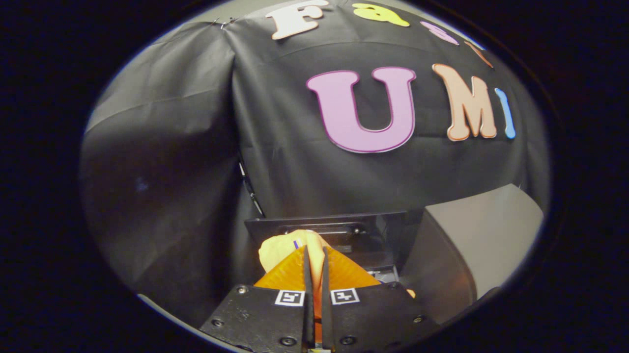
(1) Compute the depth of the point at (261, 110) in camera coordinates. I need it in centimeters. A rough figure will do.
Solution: roughly 41 centimeters
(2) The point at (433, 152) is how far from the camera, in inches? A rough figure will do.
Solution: roughly 16 inches
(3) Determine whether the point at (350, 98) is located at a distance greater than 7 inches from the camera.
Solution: yes
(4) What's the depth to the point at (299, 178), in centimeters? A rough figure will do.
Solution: roughly 53 centimeters
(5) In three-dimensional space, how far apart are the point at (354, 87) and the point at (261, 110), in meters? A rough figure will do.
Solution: roughly 0.28 meters
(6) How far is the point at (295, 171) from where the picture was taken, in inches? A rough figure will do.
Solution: roughly 21 inches
